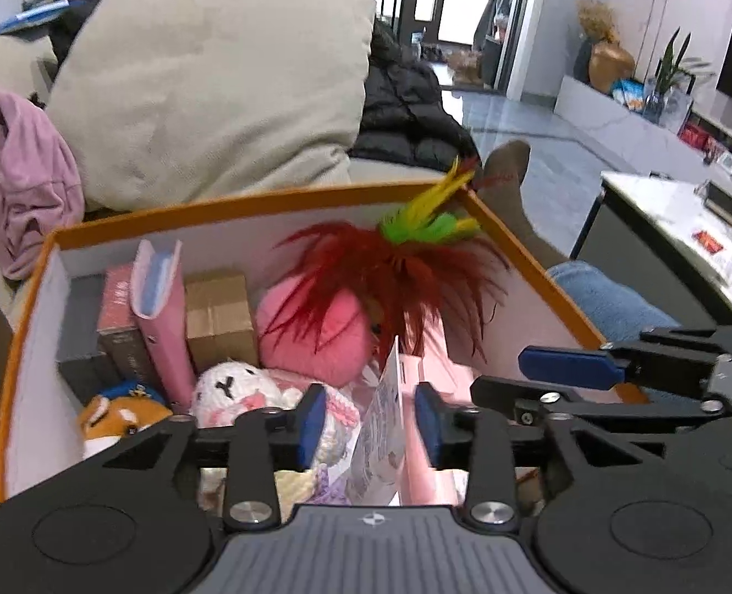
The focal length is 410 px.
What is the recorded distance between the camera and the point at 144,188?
0.38 m

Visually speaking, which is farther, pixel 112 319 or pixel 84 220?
pixel 84 220

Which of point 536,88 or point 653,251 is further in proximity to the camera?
point 536,88

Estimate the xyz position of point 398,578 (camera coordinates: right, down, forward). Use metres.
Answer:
(0.004, 0.038, 0.046)

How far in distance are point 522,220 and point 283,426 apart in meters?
0.41

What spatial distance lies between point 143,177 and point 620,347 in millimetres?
439

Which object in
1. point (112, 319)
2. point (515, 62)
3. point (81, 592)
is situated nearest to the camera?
point (81, 592)

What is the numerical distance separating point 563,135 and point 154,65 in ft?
7.55

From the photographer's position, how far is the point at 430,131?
0.58 metres

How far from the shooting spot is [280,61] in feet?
1.40

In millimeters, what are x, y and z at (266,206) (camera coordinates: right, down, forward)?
(-64, -58, 255)

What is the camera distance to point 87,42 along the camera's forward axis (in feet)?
1.21

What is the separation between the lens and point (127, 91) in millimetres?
368

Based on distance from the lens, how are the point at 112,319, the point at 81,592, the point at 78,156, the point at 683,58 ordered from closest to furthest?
the point at 81,592 < the point at 112,319 < the point at 78,156 < the point at 683,58

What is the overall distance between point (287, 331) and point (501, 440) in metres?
0.18

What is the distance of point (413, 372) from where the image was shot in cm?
24.7

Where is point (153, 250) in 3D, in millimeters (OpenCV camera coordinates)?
(-131, -29, 229)

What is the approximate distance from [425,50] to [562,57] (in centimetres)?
127.6

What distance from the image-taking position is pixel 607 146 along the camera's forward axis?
2.05 metres

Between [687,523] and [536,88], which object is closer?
[687,523]

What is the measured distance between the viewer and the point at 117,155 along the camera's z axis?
1.203 feet

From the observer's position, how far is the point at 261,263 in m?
0.28

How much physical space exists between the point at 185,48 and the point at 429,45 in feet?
11.05
